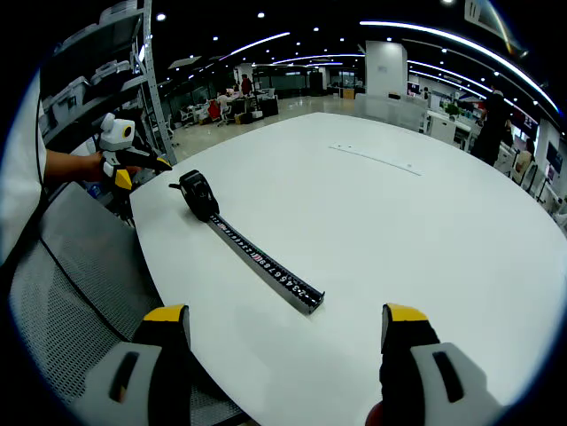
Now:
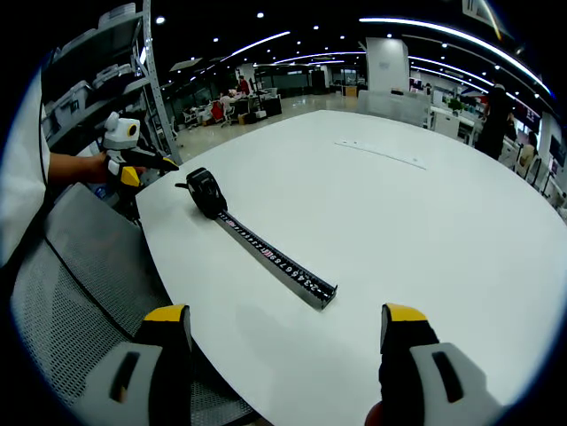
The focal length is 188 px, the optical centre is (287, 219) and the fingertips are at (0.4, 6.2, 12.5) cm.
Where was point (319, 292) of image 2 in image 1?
[307, 297]
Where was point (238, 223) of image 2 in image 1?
[229, 226]
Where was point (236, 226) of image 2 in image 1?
[227, 230]
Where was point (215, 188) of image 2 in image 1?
[207, 191]
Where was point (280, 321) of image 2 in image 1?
[269, 325]
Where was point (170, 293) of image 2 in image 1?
[162, 295]
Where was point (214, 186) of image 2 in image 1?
[207, 189]
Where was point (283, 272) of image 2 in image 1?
[272, 277]
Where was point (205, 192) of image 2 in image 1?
[197, 194]
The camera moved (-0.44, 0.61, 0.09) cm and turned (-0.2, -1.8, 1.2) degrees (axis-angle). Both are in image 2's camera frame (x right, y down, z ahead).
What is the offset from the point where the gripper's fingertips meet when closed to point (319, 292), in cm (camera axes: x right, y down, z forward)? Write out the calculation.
Same point in image 1: (307, 297)
Lens distortion: small
Corrected for the turn = (307, 297) rotated by (0.2, 1.8, -1.2) degrees = (315, 296)
Parallax in x = 315 - 319 = -4 px, too small to triangulate
Depth by eye ≈ 18.9 cm
Right of the camera ≈ 3.5 cm
Down from the camera ≈ 7.8 cm
Offset = (right, down, depth) - fingertips = (3.5, 7.8, 18.9) - (0.4, 6.2, 12.5) = (3.1, 1.6, 6.4) cm
Is that point where the fingertips would close? no
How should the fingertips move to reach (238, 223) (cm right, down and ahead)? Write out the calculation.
Same point in image 1: (229, 226)
Lens distortion: small
Corrected for the turn = (229, 226) rotated by (0.2, 1.8, -1.2) degrees = (236, 226)
Parallax in y = 226 - 223 = 3 px, too small to triangulate
Depth by eye ≈ 30.2 cm
Right of the camera = (x - centre x) · depth / focal length = (238 - 287) · 30.2 / 188 = -7.9 cm
Down from the camera = (y - centre y) · depth / focal length = (223 - 219) · 30.2 / 188 = 0.6 cm
Offset = (right, down, depth) - fingertips = (-7.9, 0.6, 30.2) - (0.4, 6.2, 12.5) = (-8.3, -5.6, 17.7) cm
Is that point where the fingertips would close? no
